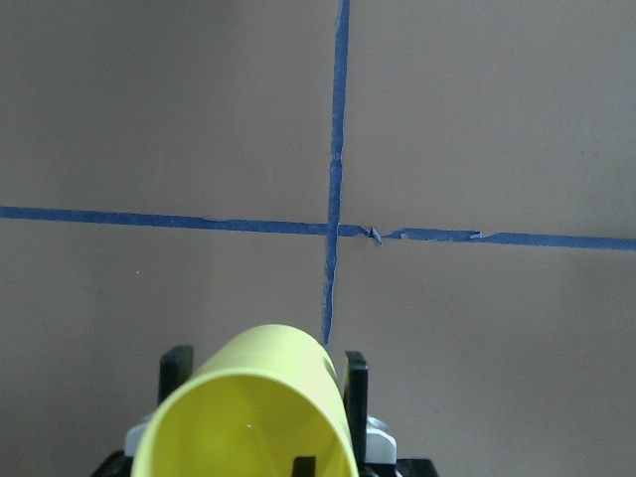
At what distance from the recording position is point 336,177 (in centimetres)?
38.1

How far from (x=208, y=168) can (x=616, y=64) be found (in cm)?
33.9

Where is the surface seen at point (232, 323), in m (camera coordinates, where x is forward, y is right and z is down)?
(0.405, -0.077, 0.076)

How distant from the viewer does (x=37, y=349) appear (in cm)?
40.9

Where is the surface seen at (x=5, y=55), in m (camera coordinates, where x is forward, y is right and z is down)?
(0.361, -0.248, -0.144)

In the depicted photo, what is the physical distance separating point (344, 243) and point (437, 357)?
134mm

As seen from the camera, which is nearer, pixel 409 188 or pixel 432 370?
pixel 409 188

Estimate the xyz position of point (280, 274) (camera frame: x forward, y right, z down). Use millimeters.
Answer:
(397, -33, 33)

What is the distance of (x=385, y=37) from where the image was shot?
360mm

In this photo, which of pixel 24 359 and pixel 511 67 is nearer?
pixel 511 67

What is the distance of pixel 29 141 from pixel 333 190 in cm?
25.2

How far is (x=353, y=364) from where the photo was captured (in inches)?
6.93

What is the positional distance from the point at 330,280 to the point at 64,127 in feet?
0.829

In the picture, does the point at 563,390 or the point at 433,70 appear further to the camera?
the point at 563,390

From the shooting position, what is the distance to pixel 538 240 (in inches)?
15.45

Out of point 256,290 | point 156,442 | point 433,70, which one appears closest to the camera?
point 156,442

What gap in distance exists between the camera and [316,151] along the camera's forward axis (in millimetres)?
377

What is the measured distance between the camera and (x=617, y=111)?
0.372 metres

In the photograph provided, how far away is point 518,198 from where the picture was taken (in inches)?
15.17

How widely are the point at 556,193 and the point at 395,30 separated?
0.619 ft

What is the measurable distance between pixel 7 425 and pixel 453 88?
1.631ft

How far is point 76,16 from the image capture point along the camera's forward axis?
1.168 feet

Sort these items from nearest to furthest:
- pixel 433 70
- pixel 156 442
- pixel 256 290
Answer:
pixel 156 442 < pixel 433 70 < pixel 256 290
